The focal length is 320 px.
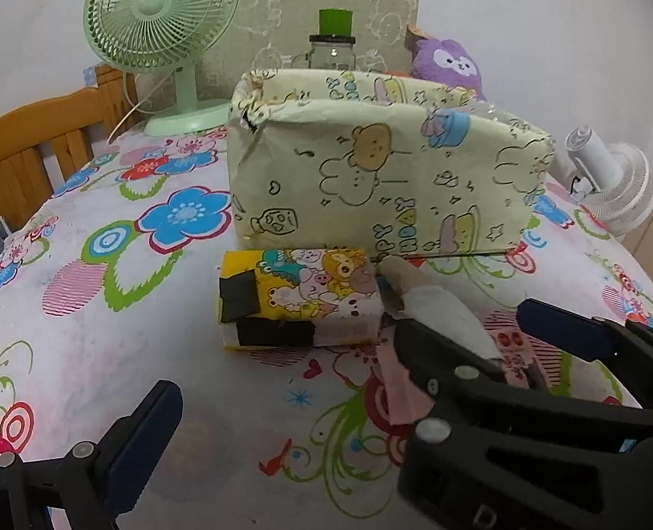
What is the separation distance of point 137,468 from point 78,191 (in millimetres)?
348

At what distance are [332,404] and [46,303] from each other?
0.199 m

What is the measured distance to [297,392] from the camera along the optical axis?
128 millimetres

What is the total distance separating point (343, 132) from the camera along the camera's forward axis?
129mm

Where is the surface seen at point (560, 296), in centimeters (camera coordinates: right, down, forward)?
(17.2, 1.8, 18.6)

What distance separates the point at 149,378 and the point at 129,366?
0.015 metres

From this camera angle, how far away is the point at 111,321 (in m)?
0.148

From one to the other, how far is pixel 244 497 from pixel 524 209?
227 mm

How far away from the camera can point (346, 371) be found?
13.7cm

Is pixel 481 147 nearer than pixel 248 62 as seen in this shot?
Yes

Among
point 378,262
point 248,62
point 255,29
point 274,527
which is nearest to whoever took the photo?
point 274,527

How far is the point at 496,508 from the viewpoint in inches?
1.43

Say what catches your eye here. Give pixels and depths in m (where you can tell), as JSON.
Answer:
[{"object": "white fan", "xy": [616, 181]}, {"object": "green fan", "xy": [160, 21]}, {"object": "cartoon-printed tissue pack", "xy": [302, 294], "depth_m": 0.141}, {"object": "pale yellow fabric box", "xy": [380, 171], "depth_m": 0.147}, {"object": "green lid", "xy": [336, 23], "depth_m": 0.379}, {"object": "wooden headboard", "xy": [18, 154]}]

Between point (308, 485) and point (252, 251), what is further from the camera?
point (252, 251)

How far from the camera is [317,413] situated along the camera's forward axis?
0.398ft

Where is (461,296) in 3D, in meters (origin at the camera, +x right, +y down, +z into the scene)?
(0.081, 0.018, 0.179)

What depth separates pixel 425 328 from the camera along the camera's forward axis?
0.101 metres

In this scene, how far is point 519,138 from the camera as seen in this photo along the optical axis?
0.146 meters
